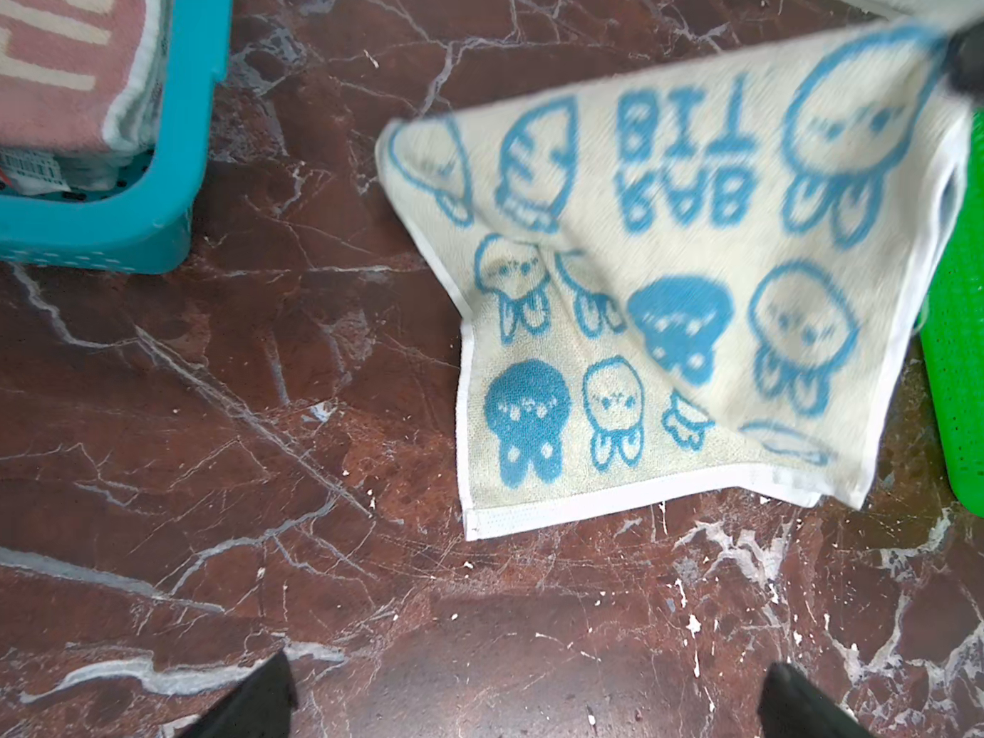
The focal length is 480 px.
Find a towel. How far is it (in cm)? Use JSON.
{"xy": [680, 231], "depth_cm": 19.7}
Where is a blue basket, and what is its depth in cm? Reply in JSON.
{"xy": [58, 229], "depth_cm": 13.8}
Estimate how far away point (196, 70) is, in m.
0.16
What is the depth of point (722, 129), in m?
0.18
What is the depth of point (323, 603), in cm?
24.1
